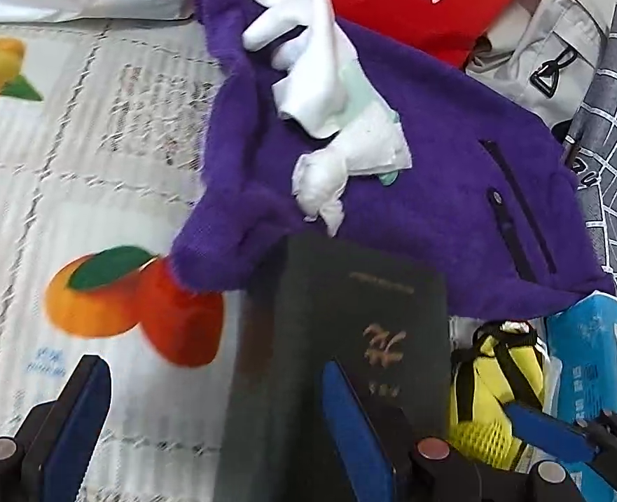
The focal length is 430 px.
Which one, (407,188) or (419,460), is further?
(407,188)

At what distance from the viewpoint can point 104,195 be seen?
0.642 feet

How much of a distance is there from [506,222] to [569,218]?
0.087 m

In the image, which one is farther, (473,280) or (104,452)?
(473,280)

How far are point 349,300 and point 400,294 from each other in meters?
0.025

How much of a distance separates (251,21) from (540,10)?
29.4 centimetres

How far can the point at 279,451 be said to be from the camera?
12.3cm

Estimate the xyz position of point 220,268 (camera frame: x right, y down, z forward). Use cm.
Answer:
(-3.7, 0.8, 18.1)

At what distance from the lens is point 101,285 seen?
0.177 meters

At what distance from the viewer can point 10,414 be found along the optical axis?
13.5 cm

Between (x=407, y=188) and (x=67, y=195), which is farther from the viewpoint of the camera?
(x=407, y=188)

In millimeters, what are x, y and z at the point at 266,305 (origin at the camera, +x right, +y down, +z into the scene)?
(-16, 21, 163)

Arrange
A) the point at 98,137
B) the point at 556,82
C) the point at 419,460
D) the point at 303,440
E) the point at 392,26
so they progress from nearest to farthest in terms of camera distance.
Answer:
1. the point at 419,460
2. the point at 303,440
3. the point at 98,137
4. the point at 392,26
5. the point at 556,82

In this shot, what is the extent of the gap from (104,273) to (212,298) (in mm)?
52

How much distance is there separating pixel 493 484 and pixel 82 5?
0.305m

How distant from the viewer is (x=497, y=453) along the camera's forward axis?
0.172 metres

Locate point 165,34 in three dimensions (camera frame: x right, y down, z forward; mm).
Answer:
(-95, -157, 268)

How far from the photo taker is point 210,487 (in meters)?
0.160

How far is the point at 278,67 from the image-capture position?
0.919ft

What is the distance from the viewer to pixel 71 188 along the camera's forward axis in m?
0.190

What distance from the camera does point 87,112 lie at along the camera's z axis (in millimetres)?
212

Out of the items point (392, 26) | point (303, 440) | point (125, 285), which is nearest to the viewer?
point (303, 440)

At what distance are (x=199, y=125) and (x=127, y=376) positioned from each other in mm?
150
